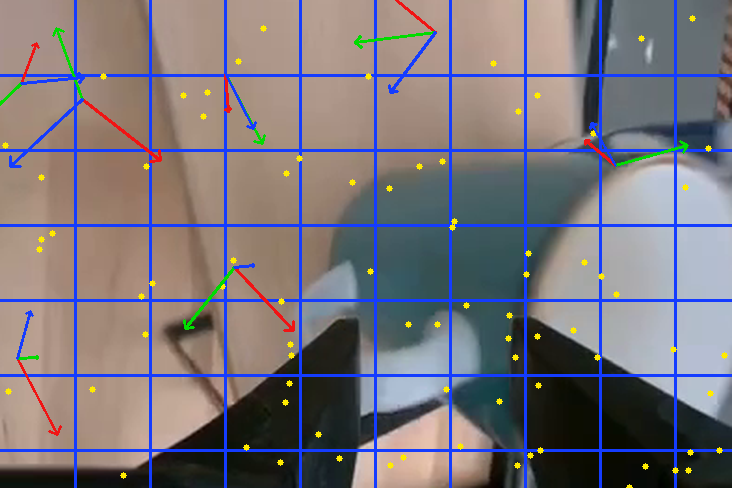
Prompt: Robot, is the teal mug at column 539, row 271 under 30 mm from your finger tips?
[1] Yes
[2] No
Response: 2

